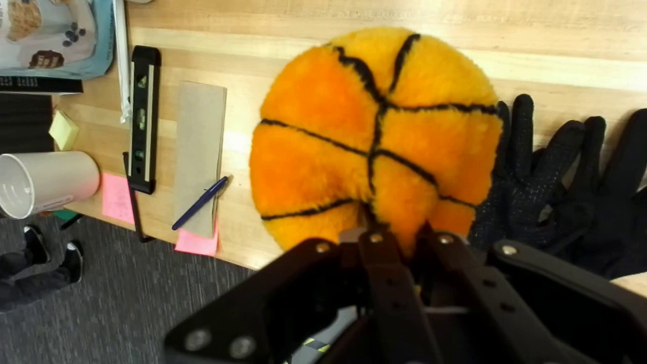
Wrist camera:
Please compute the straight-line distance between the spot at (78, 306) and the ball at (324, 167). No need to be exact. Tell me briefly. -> Just about 105 inches.
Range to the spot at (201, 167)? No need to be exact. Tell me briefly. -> It's 22 inches away.
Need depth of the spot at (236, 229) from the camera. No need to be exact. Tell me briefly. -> Roughly 21 inches.
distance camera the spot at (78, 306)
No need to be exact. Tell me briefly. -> Close to 88 inches.
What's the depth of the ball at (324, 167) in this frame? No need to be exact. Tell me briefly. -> 6 inches.
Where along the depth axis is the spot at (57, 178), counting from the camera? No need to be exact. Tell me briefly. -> Roughly 22 inches from the viewpoint.
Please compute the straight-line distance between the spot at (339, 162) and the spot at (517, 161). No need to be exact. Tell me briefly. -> Roughly 12 inches.
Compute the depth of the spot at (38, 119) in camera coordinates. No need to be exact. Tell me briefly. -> The spot at (38, 119) sits about 33 inches away.
